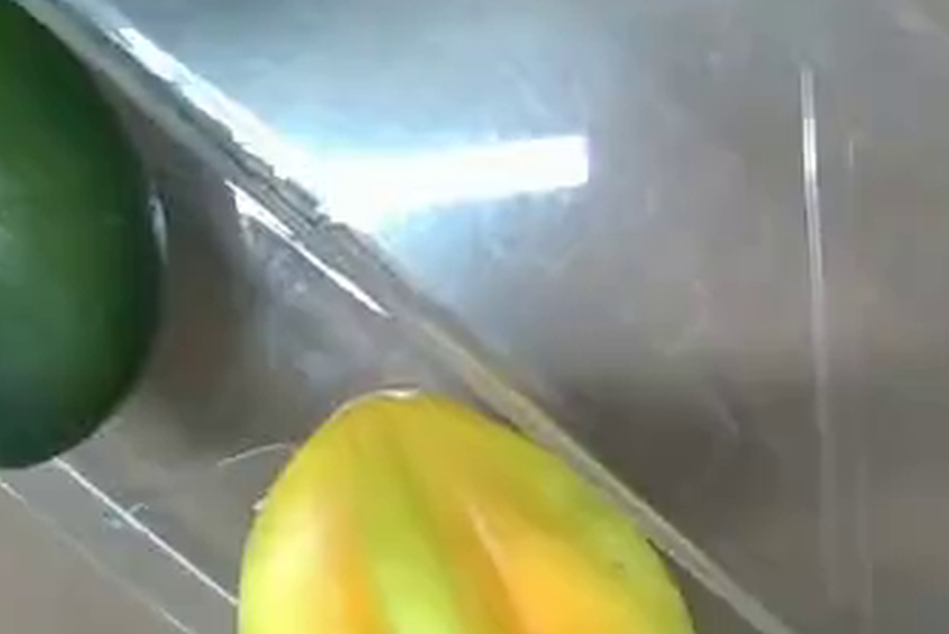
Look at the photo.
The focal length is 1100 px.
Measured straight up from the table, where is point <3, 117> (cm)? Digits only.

7.8

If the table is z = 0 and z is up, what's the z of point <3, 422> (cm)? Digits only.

7.5

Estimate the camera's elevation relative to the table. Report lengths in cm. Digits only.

23.9

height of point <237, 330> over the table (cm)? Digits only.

0.0

